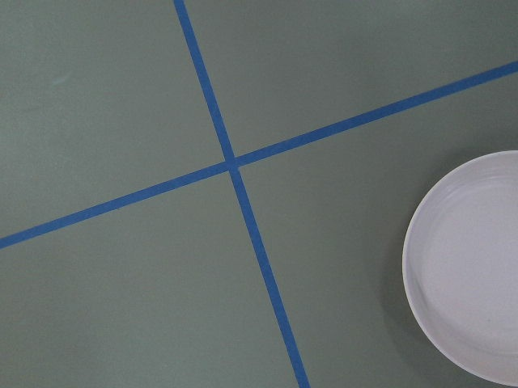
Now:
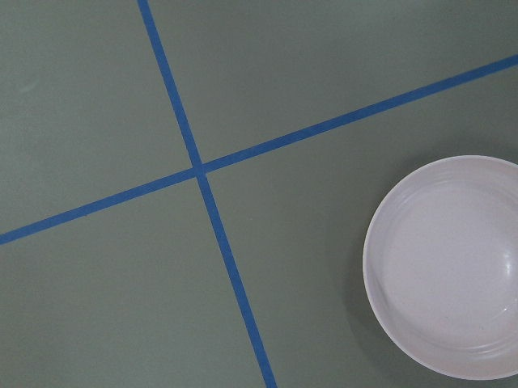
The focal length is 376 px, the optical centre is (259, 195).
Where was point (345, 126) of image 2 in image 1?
[383, 119]
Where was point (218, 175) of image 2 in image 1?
[251, 168]
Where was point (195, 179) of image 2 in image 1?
[228, 172]
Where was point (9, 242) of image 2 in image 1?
[42, 234]
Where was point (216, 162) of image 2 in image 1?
[249, 156]
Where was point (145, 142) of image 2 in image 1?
[177, 135]
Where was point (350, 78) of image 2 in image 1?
[390, 68]
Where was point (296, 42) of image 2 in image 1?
[333, 32]
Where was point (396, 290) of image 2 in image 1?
[435, 291]
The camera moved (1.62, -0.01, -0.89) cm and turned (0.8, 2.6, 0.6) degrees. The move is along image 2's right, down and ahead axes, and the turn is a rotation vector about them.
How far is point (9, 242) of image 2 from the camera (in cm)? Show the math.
Same point in image 1: (42, 234)
Lens distortion: small
With the camera's turn undone = (42, 234) rotated by (-0.8, -2.6, -0.6) degrees = (19, 243)
Parallax in x = 19 − 9 = 10 px
Pixels from centre = 19 − 259 = -240 px
Depth = (focal length × move right − pixels from centre × move ahead) / parallax = (376 × 1.62 − (-240) × (-0.89)) / 10 = (609.12 − 213.6) / 10 = 395.52 / 10 = 39.6 cm
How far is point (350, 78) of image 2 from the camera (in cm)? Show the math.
Same point in image 1: (390, 68)
Lens distortion: small
With the camera's turn undone = (390, 68) rotated by (-0.8, -2.6, -0.6) degrees = (369, 74)
Parallax in x = 369 − 350 = 19 px
Pixels from centre = 369 − 259 = 110 px
Depth = (focal length × move right − pixels from centre × move ahead) / parallax = (376 × 1.62 − 110 × (-0.89)) / 19 = (609.12 − (-97.9)) / 19 = 707.02 / 19 = 37.2 cm
